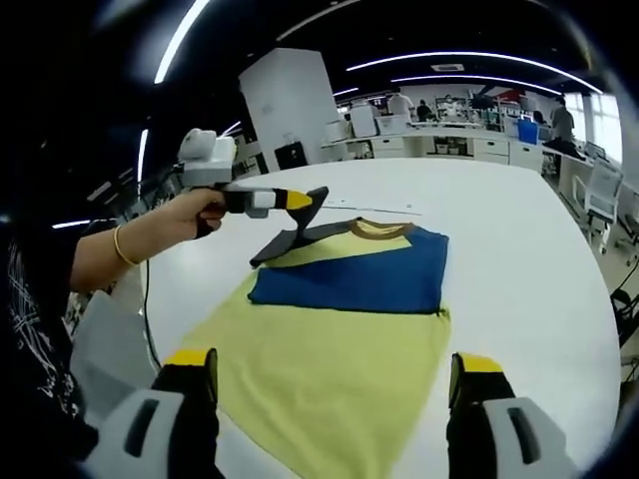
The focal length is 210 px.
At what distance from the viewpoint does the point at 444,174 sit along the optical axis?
63.2 centimetres

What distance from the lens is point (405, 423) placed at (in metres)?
0.140

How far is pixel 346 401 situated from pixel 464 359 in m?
0.143

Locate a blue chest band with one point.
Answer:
(359, 279)

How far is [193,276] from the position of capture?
18.79 inches

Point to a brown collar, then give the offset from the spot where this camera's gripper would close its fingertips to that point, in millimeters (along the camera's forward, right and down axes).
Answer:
(376, 230), offset (294, 84, -109)

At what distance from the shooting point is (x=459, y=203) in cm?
44.0

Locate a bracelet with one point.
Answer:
[117,246]

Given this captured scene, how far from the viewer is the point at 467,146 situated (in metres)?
3.450

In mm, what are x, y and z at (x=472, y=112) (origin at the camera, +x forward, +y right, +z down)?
(3604, 3749, -3811)

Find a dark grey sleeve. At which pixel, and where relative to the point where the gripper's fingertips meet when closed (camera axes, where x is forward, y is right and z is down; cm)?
(290, 239), offset (33.7, -10.2, -9.2)

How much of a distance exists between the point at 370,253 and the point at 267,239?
292 mm

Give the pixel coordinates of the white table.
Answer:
[519, 259]

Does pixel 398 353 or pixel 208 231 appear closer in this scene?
pixel 398 353

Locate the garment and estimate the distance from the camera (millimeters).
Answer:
(350,330), 249 millimeters

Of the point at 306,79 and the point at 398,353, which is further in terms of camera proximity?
the point at 306,79

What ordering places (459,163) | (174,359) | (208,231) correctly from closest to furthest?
(174,359), (208,231), (459,163)

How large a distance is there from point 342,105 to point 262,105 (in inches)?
137.87

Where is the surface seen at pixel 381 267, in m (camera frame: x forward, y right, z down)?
(0.324, 0.081, 0.018)

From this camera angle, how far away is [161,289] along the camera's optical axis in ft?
1.559

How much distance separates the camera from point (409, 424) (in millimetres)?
138

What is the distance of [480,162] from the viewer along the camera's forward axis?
0.687 meters

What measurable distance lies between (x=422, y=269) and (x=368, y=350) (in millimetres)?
147
